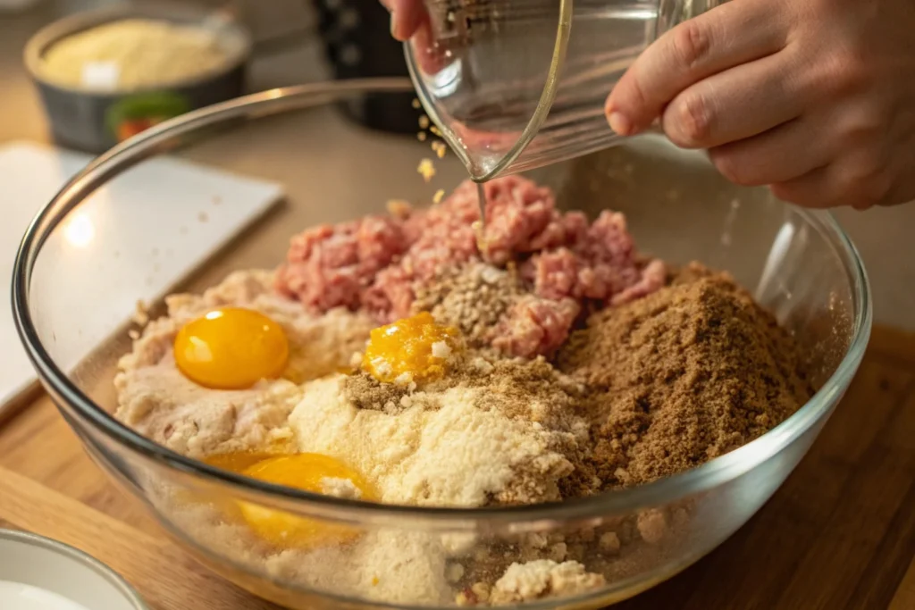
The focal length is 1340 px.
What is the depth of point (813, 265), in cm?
47.7
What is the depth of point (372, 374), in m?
0.438
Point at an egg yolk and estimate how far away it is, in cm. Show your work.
Pixel: (306, 481)
Edges: (244, 518), (364, 480)
Apparent span = sqrt((364 - 244)^2 + (518 - 480)^2) = 126 px
Real span: about 3.7 cm
Distance = focal length * real span / apparent span = 1340 * 3.7 / 126 = 39.3 cm
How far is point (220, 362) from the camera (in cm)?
45.8
